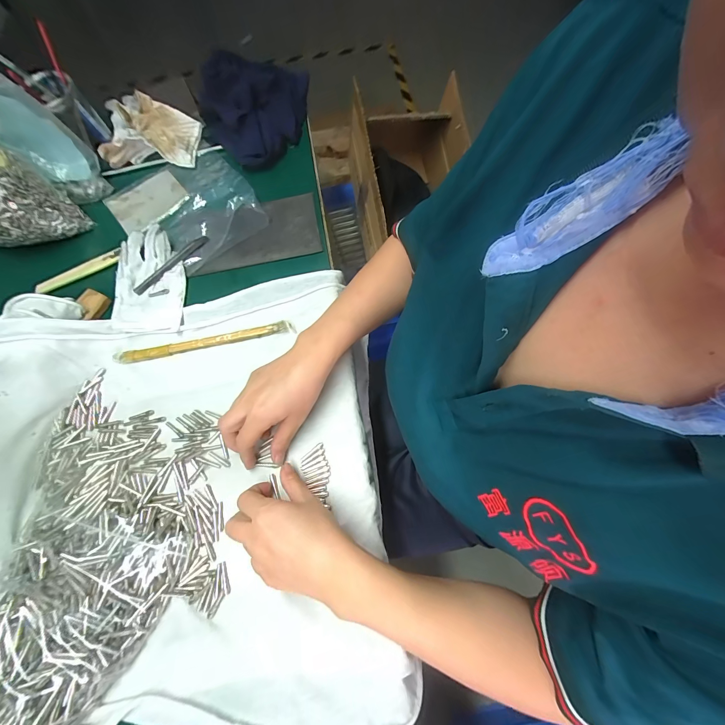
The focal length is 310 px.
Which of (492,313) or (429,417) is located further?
(429,417)

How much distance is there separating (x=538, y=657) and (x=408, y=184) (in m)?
0.803

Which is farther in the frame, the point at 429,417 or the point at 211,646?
the point at 211,646

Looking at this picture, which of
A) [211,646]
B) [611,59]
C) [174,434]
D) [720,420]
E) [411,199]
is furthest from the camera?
[411,199]

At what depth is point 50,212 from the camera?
433 millimetres

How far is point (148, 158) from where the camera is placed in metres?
0.509

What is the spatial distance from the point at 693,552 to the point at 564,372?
9.5 centimetres

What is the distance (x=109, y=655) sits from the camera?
0.276 metres

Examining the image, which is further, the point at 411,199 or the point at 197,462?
the point at 411,199

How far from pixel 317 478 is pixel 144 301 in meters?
0.342

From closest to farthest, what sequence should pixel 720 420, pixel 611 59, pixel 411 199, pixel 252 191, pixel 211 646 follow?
pixel 720 420, pixel 611 59, pixel 211 646, pixel 252 191, pixel 411 199

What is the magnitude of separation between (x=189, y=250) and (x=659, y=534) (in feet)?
1.801

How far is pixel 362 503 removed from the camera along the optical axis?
32.8 cm

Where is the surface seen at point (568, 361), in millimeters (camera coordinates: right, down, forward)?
(115, -1, 171)

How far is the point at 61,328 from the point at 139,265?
0.128 meters

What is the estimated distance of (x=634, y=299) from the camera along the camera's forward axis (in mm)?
149

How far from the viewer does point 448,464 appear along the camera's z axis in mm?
241

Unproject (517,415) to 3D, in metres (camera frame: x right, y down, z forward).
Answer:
(0.099, 0.034, 0.196)

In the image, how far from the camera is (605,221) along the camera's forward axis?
0.490 feet

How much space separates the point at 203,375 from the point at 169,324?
3.47 inches

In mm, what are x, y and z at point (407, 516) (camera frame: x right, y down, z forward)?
(61, 210, 418)

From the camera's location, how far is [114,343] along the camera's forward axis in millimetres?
403

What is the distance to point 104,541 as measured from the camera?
307mm
